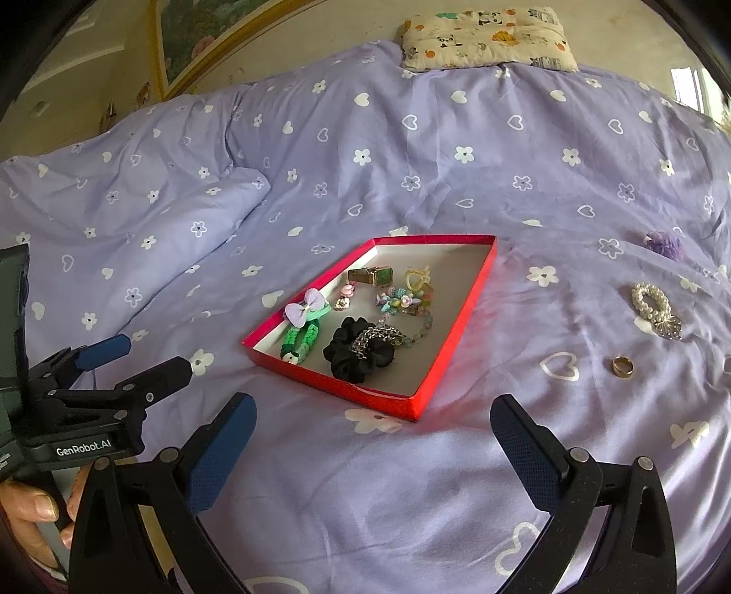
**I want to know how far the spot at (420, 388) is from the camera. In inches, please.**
~6.9 in

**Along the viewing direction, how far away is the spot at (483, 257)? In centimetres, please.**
~35.9 cm

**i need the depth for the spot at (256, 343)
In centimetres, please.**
~30.5 cm

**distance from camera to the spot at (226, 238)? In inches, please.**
~27.2 in

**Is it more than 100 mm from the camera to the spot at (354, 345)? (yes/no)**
Yes

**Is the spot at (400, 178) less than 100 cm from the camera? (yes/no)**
Yes

